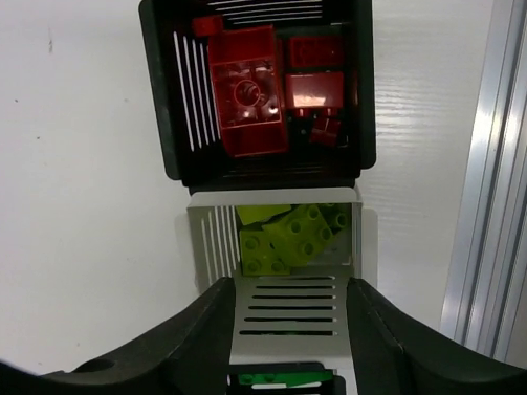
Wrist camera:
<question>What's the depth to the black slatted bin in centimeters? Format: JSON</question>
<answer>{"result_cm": 18.3}</answer>
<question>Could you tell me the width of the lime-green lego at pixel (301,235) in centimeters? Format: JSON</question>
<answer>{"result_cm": 3.7}</answer>
